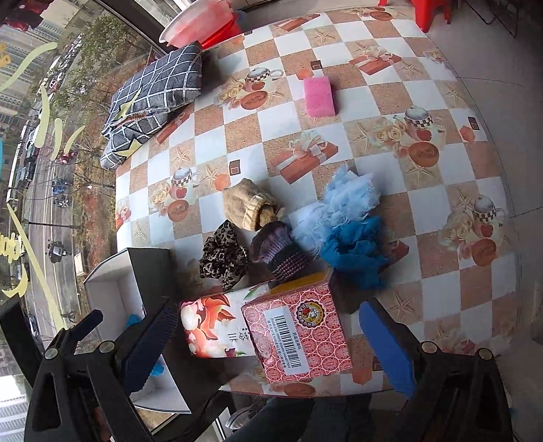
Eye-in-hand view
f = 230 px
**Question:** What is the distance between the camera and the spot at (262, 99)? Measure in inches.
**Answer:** 14.3 in.

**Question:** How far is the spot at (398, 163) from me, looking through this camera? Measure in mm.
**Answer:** 285 mm.

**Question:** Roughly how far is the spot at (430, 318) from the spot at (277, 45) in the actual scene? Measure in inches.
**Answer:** 21.9 in.

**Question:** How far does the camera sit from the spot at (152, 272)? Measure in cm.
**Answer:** 32.9 cm.

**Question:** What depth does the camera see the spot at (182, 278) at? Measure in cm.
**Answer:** 37.7 cm.

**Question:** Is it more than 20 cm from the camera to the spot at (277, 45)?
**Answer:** Yes.

